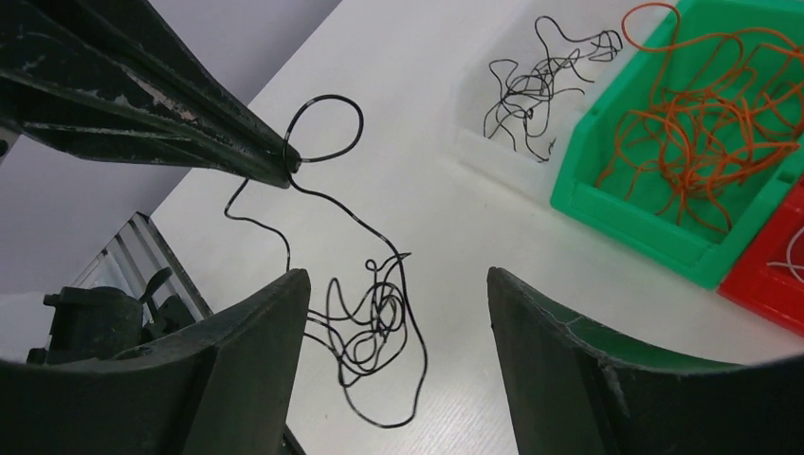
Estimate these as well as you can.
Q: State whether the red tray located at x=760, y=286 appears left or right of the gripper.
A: Right.
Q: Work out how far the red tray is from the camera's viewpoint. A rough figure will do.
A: 9 inches.
